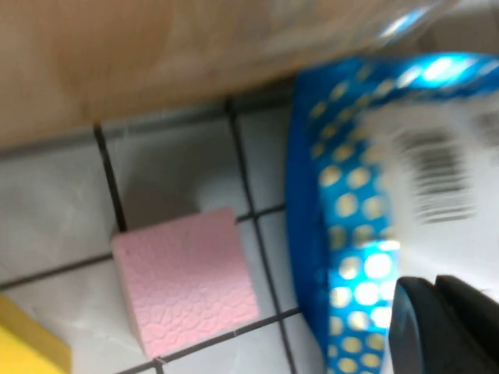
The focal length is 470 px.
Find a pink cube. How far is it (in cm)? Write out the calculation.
Position in the image: (182, 268)
Endpoints: (125, 298), (246, 267)
Size in the image = sqrt((246 - 125)**2 + (298 - 267)**2) = 125 px
True size ~ 3.7 cm
Depth = focal length * true size / size in the image = 470 * 3.7 / 125 = 13.9 cm
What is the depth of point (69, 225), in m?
0.162
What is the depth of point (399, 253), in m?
0.157
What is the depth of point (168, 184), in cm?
17.4
